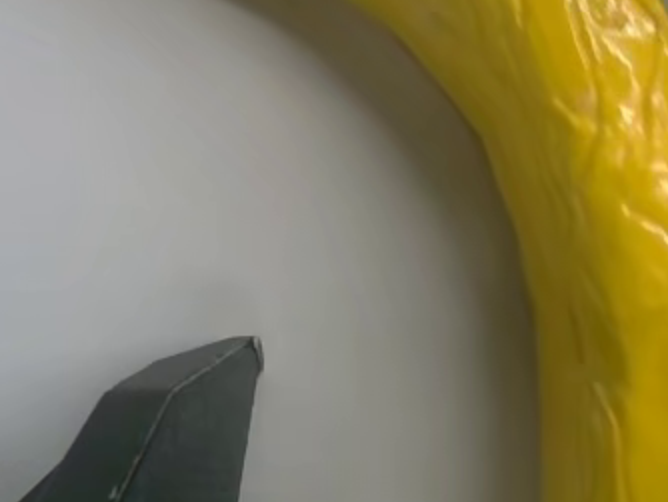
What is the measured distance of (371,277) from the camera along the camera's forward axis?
0.11 metres

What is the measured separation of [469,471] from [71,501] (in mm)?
59

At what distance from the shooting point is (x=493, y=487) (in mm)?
106

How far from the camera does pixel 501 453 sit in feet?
0.35

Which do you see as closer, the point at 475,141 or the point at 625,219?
the point at 625,219

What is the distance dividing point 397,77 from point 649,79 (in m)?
0.04

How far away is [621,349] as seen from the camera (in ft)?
0.29

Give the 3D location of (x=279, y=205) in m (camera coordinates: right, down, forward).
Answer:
(-0.007, -0.006, 0.114)

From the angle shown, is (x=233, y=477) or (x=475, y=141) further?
(x=475, y=141)

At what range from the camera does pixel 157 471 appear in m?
0.07

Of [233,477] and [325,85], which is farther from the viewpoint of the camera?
[325,85]

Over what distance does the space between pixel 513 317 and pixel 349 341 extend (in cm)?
2.4

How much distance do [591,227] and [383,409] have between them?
3.8 cm

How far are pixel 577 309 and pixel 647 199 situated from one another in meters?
0.01

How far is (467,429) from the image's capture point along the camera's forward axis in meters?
0.11

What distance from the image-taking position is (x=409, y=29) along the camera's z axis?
108 mm

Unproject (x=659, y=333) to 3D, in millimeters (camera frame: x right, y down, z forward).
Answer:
(38, 9, 88)

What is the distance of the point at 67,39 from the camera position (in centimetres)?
11.6

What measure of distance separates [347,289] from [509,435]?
3.1 centimetres

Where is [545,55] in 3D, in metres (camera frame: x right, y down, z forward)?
(0.025, -0.023, 0.092)

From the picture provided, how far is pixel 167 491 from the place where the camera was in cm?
7.1
